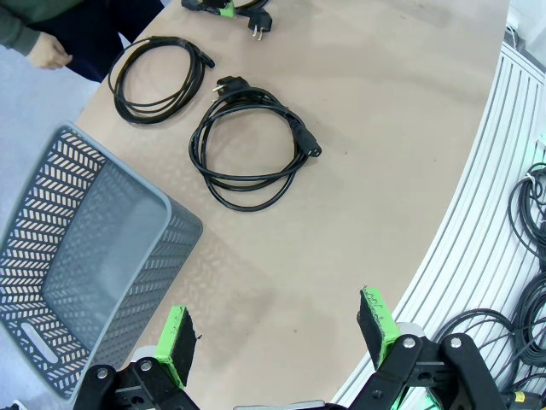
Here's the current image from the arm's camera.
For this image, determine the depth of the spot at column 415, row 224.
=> Approximately 388 millimeters.
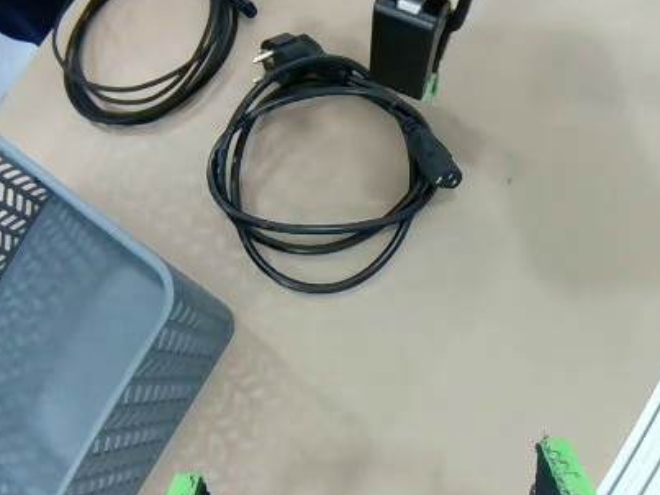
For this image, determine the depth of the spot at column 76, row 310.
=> Approximately 432 millimeters.
